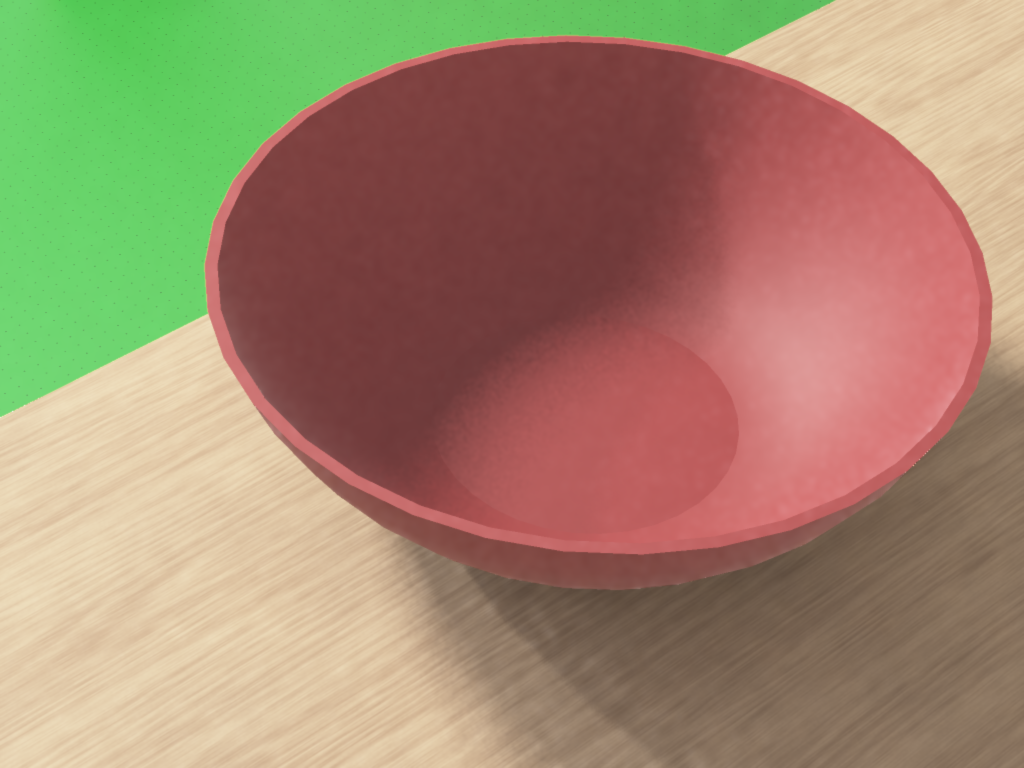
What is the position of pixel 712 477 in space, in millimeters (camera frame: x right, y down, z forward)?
(49, 23, 502)

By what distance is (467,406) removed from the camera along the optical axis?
1.697ft

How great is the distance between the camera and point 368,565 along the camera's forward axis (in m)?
0.483

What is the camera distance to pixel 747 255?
0.541 meters

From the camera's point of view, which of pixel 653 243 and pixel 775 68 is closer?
pixel 653 243

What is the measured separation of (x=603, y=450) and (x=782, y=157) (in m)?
0.095

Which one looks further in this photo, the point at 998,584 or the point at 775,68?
the point at 775,68

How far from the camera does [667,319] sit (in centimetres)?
54.2

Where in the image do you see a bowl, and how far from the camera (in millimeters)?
[597, 306], 545 millimeters

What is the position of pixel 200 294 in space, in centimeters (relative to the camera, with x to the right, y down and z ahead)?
(-25.6, -7.3, 167.1)

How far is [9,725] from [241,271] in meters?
0.118

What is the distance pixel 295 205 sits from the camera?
513 millimetres

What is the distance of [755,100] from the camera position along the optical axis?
537 mm

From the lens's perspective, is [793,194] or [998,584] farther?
[793,194]

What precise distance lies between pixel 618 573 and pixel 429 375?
4.60 inches

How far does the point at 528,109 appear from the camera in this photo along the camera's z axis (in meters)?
0.547

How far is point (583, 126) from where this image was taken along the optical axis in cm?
55.0

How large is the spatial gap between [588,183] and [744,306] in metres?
0.055
